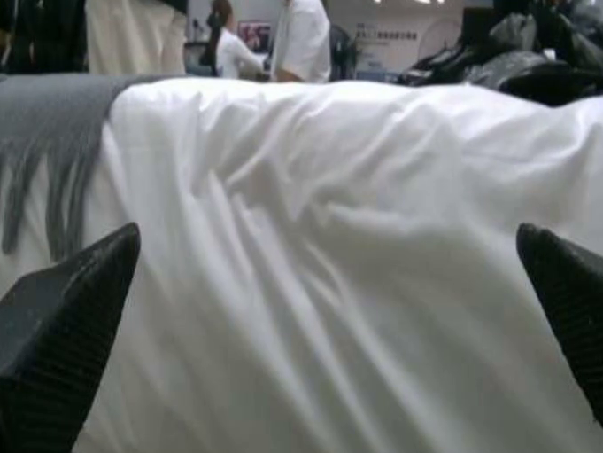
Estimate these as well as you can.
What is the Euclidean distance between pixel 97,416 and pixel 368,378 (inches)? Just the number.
11.4

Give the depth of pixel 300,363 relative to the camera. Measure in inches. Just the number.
13.3

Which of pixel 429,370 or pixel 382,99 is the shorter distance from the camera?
pixel 429,370

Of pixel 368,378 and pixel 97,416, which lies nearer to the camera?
pixel 368,378

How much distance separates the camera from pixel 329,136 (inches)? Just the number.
14.0

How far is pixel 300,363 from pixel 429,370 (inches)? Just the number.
3.8

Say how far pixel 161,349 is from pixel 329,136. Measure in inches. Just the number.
8.3

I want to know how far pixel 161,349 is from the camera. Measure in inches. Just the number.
15.6

